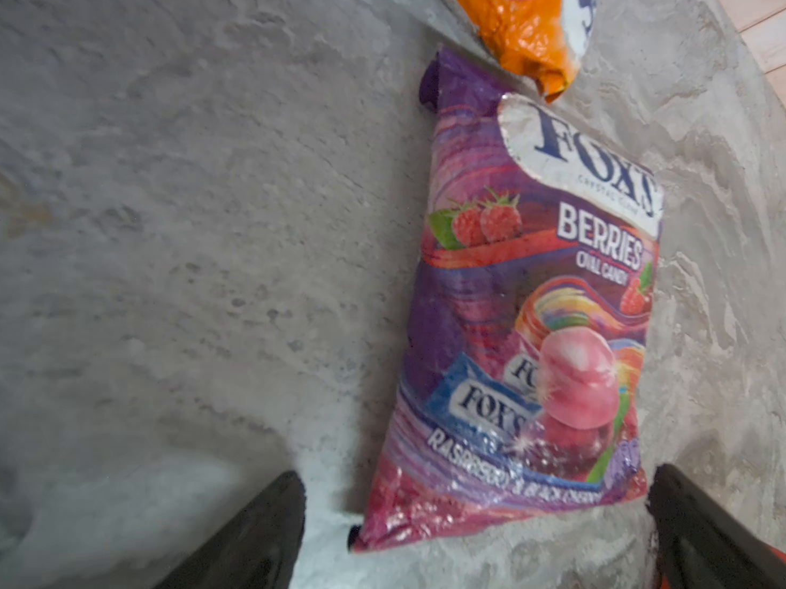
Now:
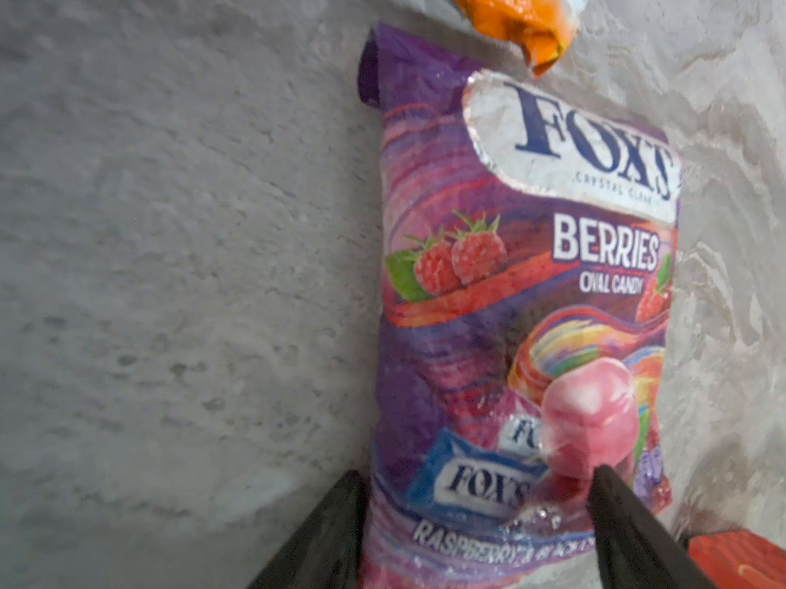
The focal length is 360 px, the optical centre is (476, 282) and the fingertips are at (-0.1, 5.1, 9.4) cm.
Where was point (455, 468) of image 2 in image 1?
[468, 388]
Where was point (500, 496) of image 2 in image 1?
[501, 422]
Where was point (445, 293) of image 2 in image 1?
[474, 246]
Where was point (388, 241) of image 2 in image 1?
[433, 202]
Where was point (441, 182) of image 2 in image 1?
[478, 164]
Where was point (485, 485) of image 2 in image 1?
[490, 409]
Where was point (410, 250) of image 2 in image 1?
[450, 209]
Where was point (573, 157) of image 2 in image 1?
[577, 163]
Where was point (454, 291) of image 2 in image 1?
[480, 245]
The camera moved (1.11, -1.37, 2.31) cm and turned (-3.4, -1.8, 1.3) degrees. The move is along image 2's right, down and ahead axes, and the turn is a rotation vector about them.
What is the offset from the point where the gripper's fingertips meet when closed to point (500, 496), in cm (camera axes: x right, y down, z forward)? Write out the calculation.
In image 1: (501, 422)
Lens distortion: small
Corrected for the turn = (501, 422) rotated by (3.4, 1.8, -1.3) degrees = (515, 398)
Disparity in y = 398 − 496 = -98 px
Pixels from centre = 398 − 282 = 116 px
Depth = (focal length × move down − pixels from centre × move ahead) / disparity = (360 × (-1.37) − 116 × 2.31) / (-98) = (-493.2 − 267.96) / (-98) = -761.16 / (-98) = 7.8 cm
Right of the camera ≈ 0.5 cm
Down from the camera ≈ 4.3 cm
Offset = (right, down, depth) − fingertips = (0.5, 4.3, 7.8) − (-0.1, 5.1, 9.4) = (0.6, -0.8, -1.6) cm
Would the fingertips close on that exact spot? maybe
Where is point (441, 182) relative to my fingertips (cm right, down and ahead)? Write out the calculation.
In image 1: (478, 164)
Lens distortion: small
Corrected for the turn = (478, 164) rotated by (3.4, 1.8, -1.3) degrees = (486, 140)
Disparity in x = 486 − 441 = 45 px
Pixels from centre = 486 − 476 = 10 px
Depth = (focal length × move right − pixels from centre × move ahead) / disparity = (360 × 1.11 − 10 × 2.31) / 45 = (399.6 − 23.1) / 45 = 376.5 / 45 = 8.4 cm
Right of the camera = (x − centre x) × depth / focal length = (441 − 476) × 8.4 / 360 = -0.8 cm
Down from the camera = (y − centre y) × depth / focal length = (182 − 282) × 8.4 / 360 = -2.3 cm
Offset = (right, down, depth) − fingertips = (-0.8, -2.3, 8.4) − (-0.1, 5.1, 9.4) = (-0.7, -7.4, -1.0) cm
Would the fingertips close on that exact spot? no
